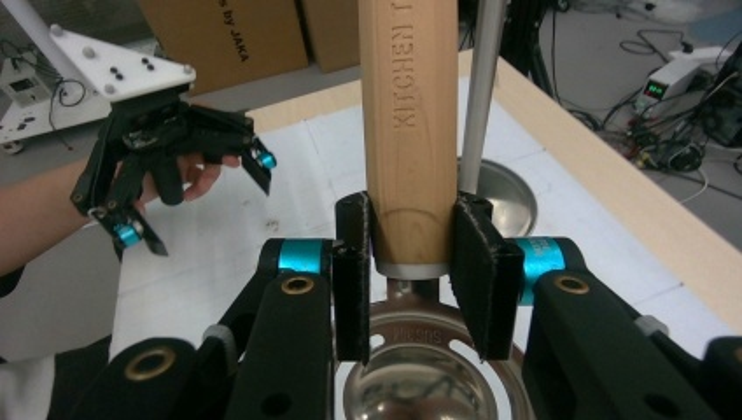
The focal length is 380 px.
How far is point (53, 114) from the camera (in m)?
1.723
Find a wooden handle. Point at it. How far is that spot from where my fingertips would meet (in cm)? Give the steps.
Where the fingertips would meet: pixel (400, 231), depth ~ 11.2 cm
Wooden handle: pixel (408, 28), depth ~ 8.6 cm
Ahead = object depth - fingertip depth = 8.6 - 11.2 = -2.6 cm
Right of the fingertips ~ 0.0 cm
Down from the fingertips ~ -4.7 cm
Straight-line distance = sqrt(ahead**2 + right**2 + down**2) = sqrt((-2.6)**2 + 0.0**2 + (-4.7)**2) = 5.4 cm
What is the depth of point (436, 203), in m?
0.096
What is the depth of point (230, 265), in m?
0.399
